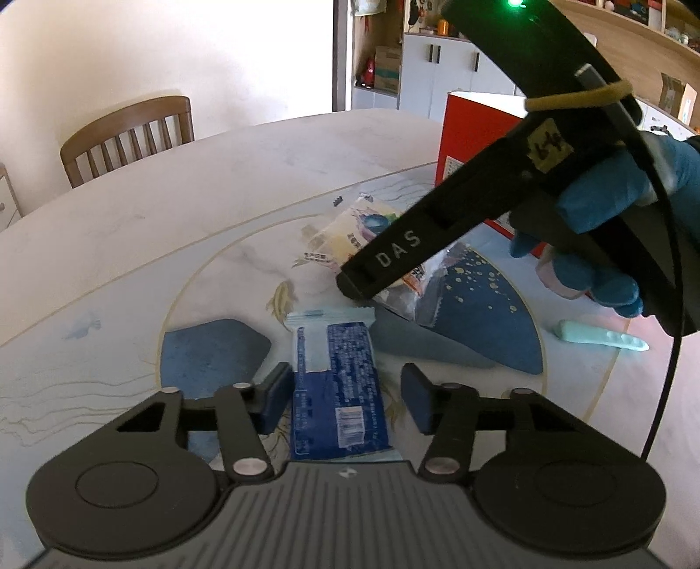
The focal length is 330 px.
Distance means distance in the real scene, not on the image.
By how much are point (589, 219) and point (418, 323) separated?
119mm

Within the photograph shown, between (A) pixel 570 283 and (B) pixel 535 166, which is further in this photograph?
(A) pixel 570 283

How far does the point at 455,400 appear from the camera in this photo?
0.090 meters

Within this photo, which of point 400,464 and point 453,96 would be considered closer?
point 400,464

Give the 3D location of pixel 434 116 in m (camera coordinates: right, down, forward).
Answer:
(0.579, -1.217, 2.006)

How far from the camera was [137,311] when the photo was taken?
191mm

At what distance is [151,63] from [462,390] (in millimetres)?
1103

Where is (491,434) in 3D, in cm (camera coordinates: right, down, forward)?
(6.9, 6.9, 14.1)

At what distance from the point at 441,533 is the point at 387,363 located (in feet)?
0.418

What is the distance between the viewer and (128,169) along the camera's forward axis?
36.3 centimetres

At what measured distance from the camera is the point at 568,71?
64 millimetres

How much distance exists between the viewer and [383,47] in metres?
1.997

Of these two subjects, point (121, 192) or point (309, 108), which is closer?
point (121, 192)

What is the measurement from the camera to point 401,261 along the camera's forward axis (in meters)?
0.134

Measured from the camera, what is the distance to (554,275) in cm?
11.7

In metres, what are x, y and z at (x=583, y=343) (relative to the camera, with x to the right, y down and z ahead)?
(0.159, 0.035, 0.183)

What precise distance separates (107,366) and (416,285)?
195 millimetres

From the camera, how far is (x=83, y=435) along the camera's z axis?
0.404 feet

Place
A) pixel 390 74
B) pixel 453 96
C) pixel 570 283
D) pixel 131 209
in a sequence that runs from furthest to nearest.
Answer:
1. pixel 390 74
2. pixel 131 209
3. pixel 453 96
4. pixel 570 283

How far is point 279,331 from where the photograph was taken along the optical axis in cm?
18.6

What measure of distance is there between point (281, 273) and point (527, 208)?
16.0 centimetres

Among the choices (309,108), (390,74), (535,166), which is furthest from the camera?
(390,74)

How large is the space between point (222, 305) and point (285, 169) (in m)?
0.208
